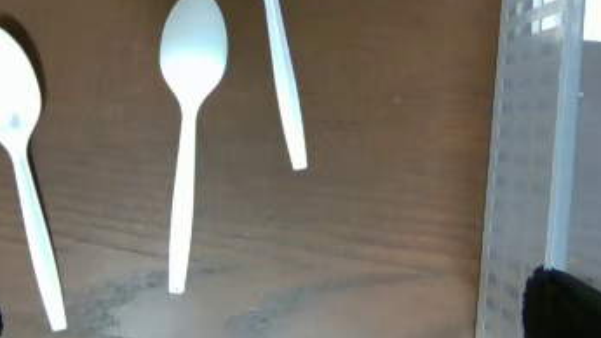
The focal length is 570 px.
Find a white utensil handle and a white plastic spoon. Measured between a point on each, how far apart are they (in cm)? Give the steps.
White utensil handle: pixel (42, 250), depth ≈ 30.9 cm
White plastic spoon: pixel (2, 89), depth ≈ 30.5 cm
Offset across the image ≈ 9.0 cm
Depth offset = 30.9 - 30.5 = 0.4 cm
Straight-line distance = √(offset across the image² + depth offset²) = √(9.0² + 0.4²) = 9.0 cm
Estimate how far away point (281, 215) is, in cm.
32.0
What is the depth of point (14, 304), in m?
0.309
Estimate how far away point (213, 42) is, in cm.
31.7
